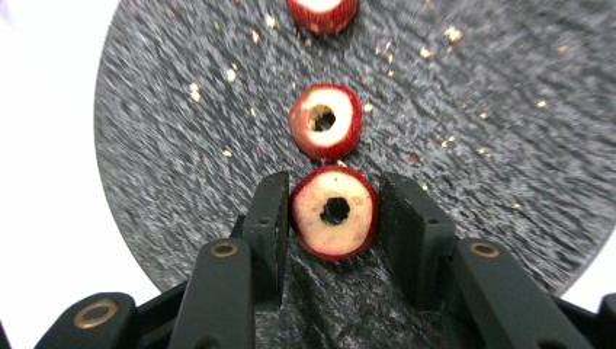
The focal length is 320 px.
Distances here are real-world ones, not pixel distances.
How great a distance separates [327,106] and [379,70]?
32mm

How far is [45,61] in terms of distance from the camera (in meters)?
0.17

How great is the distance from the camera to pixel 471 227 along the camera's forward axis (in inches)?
4.59

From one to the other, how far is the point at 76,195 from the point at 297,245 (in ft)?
0.40

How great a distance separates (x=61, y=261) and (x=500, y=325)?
0.641 ft

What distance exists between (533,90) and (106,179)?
17.4cm

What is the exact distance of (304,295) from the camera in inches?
4.86

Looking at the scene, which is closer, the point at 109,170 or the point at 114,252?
the point at 109,170

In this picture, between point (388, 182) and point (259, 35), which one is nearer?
point (388, 182)

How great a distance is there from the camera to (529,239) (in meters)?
0.11

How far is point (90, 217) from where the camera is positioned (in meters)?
0.16

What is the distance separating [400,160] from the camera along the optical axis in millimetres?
126

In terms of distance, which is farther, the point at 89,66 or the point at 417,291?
the point at 89,66

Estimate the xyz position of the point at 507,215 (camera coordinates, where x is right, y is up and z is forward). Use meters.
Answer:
(0.072, -0.015, 0.113)

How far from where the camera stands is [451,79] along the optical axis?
0.12 meters

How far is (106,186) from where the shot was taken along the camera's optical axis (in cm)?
13.5

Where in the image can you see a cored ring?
(336, 213)

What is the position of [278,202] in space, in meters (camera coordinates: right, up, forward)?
(-0.008, -0.007, 0.083)
